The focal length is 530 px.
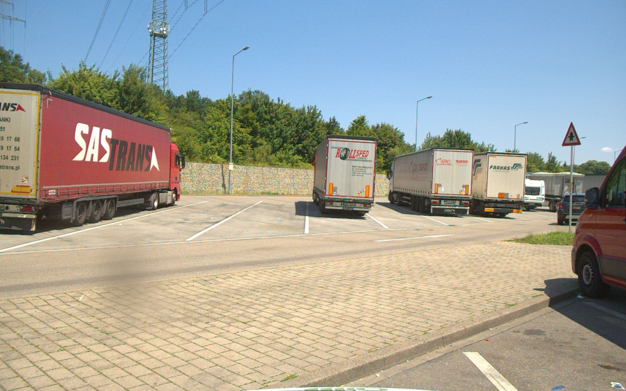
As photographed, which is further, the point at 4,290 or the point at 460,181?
the point at 460,181

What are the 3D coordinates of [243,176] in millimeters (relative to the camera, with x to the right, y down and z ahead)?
(-7049, -1429, 49934)

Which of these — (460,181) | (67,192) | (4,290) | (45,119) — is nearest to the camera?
(4,290)

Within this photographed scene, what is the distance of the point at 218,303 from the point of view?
21.0 feet

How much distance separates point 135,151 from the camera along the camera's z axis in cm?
2243

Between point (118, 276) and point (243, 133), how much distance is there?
45005 mm

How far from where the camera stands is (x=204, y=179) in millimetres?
46717

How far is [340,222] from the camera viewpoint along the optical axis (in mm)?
24077

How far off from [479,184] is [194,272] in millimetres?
28205

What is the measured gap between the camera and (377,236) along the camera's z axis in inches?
710

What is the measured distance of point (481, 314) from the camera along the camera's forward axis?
6.34 m

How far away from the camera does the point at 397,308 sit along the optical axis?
21.7ft

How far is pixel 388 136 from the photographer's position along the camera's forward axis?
7139 cm

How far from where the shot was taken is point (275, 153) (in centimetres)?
5703

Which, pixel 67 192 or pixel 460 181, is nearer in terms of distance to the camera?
pixel 67 192

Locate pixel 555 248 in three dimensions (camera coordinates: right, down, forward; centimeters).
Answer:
(611, 138, 1355)

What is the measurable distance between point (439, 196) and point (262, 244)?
64.6 feet

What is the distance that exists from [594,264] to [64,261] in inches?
386

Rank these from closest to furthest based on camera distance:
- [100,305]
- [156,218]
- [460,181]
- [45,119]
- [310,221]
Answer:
1. [100,305]
2. [45,119]
3. [156,218]
4. [310,221]
5. [460,181]

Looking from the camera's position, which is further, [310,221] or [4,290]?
[310,221]

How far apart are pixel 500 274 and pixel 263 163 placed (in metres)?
45.7

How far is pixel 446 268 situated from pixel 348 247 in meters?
4.70

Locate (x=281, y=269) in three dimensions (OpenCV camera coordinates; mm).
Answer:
(-623, 1252, 8895)
